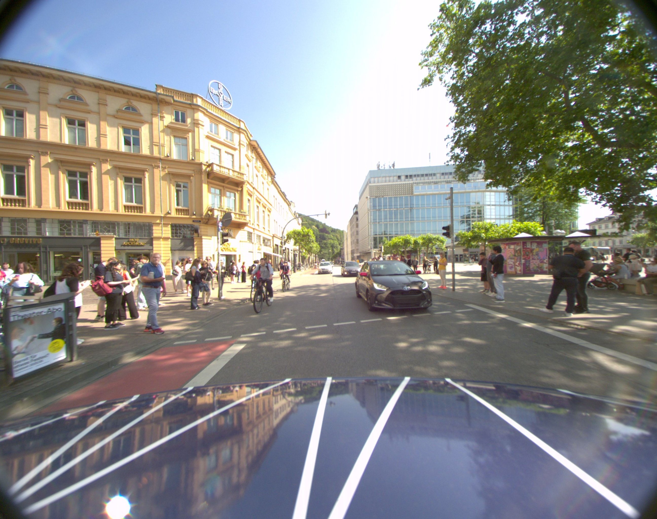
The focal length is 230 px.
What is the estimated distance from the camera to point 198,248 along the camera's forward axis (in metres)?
21.1

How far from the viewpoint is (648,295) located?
7913 mm

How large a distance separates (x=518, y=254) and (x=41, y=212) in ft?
116

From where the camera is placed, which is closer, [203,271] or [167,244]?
[203,271]

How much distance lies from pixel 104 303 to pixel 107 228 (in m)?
23.8

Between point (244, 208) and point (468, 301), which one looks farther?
point (244, 208)

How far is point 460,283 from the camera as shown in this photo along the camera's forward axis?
13.6 metres

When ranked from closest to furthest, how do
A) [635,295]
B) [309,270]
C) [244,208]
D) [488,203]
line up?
[635,295] → [244,208] → [309,270] → [488,203]

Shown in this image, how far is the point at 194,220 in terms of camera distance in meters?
21.5

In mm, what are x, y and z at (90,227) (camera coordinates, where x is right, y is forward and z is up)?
(-19244, 18577, 2764)

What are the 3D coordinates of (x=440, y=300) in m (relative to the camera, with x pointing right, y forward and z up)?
(4.17, 8.66, -1.44)

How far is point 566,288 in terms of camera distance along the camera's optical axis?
18.0ft

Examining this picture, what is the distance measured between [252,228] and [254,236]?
119 cm

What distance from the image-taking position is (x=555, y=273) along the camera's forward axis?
18.8 ft

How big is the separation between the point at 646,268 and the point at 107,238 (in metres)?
30.8

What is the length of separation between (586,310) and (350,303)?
249 inches

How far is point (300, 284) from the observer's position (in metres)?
17.3

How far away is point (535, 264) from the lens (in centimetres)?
1693

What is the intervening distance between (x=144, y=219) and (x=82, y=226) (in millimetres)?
4812

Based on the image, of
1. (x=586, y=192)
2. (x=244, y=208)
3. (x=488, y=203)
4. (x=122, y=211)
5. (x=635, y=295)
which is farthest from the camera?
(x=488, y=203)

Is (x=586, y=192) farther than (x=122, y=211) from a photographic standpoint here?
No

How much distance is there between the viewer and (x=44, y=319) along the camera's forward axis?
126 inches

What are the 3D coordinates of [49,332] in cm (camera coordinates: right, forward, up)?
(-395, 325, -99)
